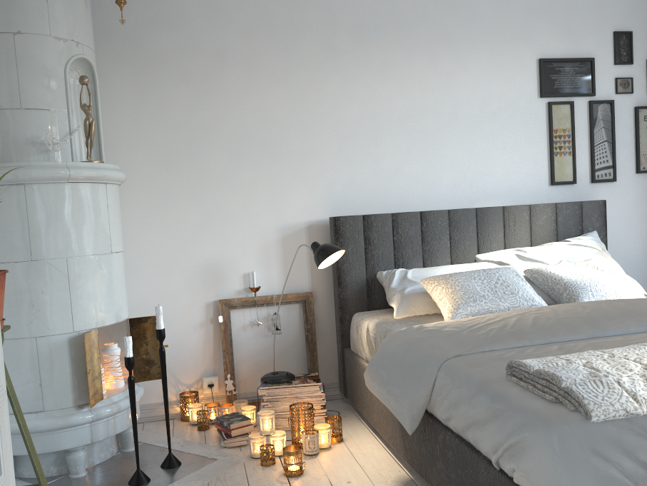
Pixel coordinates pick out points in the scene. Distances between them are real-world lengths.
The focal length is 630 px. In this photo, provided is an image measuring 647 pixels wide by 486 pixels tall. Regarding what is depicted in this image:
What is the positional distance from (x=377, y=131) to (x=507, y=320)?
155 centimetres

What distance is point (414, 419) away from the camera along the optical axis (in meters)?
2.21

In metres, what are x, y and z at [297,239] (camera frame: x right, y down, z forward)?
(-0.15, -0.02, 3.58)

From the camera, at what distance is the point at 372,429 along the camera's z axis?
3.08 metres

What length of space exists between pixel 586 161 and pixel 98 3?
2.97m

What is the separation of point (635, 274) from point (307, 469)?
103 inches

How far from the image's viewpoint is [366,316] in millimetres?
3277

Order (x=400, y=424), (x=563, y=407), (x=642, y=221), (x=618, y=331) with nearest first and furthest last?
(x=563, y=407)
(x=618, y=331)
(x=400, y=424)
(x=642, y=221)

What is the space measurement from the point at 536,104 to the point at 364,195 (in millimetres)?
1213

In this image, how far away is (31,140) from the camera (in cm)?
261

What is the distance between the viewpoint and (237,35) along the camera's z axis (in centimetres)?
348

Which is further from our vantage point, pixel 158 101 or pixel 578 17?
pixel 578 17

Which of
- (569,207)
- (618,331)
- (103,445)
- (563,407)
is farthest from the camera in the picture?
(569,207)

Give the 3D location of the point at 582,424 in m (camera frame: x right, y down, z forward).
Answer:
(0.63, 0.45, 1.55)

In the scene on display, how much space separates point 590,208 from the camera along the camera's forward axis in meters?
3.78

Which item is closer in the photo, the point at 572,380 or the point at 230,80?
the point at 572,380

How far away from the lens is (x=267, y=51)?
11.5 ft

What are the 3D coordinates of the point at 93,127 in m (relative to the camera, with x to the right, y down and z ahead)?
(-1.01, -0.51, 2.78)

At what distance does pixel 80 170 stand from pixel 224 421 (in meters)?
1.34

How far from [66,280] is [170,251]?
2.79 feet

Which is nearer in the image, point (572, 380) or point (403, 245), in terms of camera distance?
point (572, 380)

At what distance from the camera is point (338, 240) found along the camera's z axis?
3466 mm

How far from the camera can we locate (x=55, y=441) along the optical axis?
2598mm
